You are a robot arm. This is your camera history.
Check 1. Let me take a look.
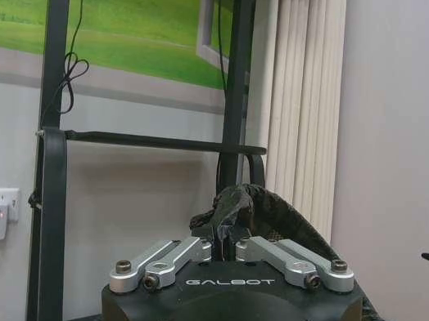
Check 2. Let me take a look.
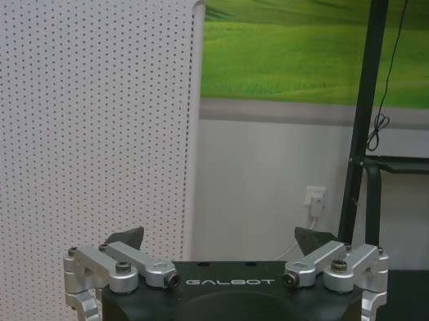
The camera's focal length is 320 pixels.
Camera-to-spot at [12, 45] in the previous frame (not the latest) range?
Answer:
approximately 765mm
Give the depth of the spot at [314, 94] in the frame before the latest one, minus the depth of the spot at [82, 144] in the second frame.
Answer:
384mm
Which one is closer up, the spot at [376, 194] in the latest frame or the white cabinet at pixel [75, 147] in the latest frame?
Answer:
the white cabinet at pixel [75, 147] in the latest frame
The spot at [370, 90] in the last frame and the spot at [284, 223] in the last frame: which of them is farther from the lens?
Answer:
the spot at [284, 223] in the last frame
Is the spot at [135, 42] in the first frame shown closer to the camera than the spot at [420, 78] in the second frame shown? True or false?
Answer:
true
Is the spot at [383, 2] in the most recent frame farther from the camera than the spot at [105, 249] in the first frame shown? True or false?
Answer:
true
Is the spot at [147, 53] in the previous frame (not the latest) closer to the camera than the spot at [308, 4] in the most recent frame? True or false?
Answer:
true
